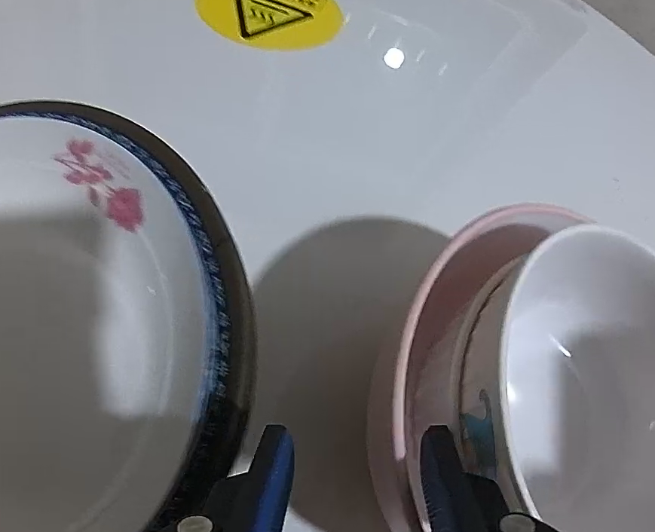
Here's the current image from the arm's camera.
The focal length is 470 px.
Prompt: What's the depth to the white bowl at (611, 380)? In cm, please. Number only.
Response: 15.6

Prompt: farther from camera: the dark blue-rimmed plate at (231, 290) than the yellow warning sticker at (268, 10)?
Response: No.

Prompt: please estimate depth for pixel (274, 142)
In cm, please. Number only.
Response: 22.6

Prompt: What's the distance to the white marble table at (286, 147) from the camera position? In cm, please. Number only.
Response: 22.7

